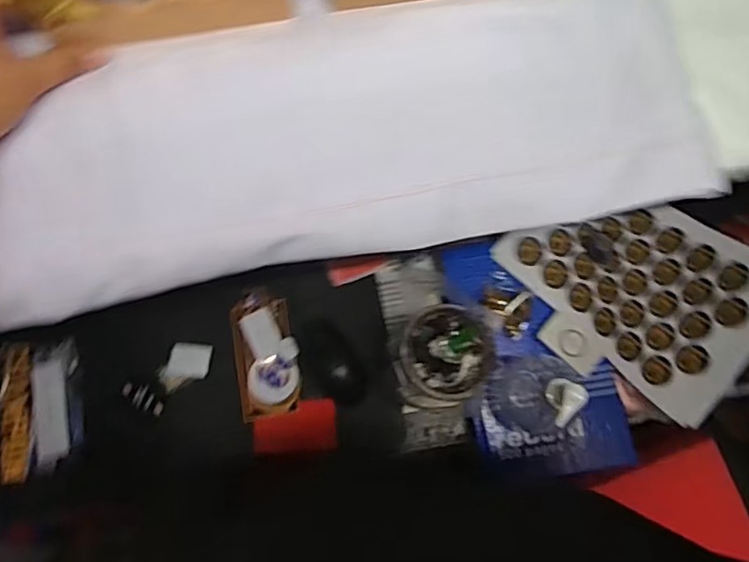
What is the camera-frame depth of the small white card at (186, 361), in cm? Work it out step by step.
Edge pixels: (167, 361), (211, 361)
Physical span across the line of sight ≈ 5.5 cm
Span in pixels = 211 - 167 = 44 px
Focal length ≈ 600 px
Depth = focal length × physical span / span in pixels = 600 × 5.5 / 44 = 75.0 cm
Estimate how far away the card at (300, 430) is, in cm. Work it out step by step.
Edge pixels: (252, 430), (336, 424)
Physical span across the line of sight ≈ 10.3 cm
Span in pixels = √((336 - 252)² + (430 - 424)²) = 84 px
Depth = focal length × physical span / span in pixels = 600 × 10.3 / 84 = 73.6 cm
